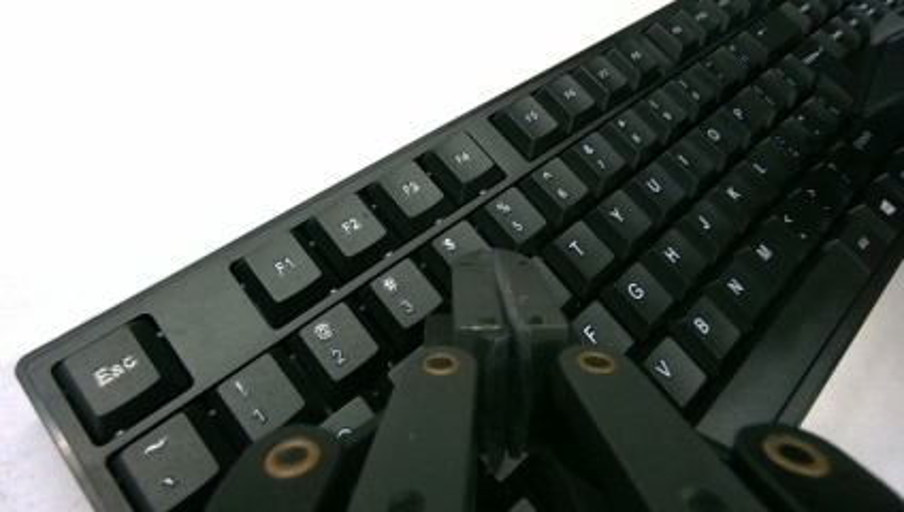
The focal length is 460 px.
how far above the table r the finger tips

0.9 in

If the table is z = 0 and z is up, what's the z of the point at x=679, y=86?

0.9 in

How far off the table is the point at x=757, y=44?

0.9 in

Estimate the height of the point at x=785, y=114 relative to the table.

0.7 in

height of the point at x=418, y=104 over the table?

0.0 in

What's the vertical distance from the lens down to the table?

4.9 in

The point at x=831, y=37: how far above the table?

0.9 in

